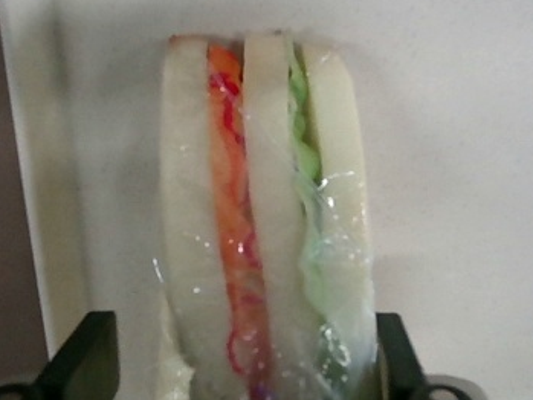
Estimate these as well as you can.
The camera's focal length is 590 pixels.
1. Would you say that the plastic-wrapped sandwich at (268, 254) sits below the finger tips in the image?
No
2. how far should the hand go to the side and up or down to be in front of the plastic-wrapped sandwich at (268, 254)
Right: 0.007 meters, up: 0.034 meters
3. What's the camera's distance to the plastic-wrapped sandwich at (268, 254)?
About 0.129 meters
